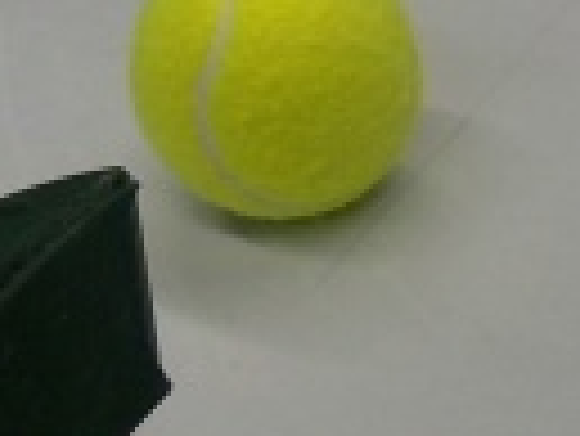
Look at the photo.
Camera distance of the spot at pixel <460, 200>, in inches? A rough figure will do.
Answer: The spot at pixel <460, 200> sits about 10 in away.
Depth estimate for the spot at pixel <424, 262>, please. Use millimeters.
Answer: About 229 mm.
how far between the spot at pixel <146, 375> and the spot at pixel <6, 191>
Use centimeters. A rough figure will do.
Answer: I'd say 19 cm.
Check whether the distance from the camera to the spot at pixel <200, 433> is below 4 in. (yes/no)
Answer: no
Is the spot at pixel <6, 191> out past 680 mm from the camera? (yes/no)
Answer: no
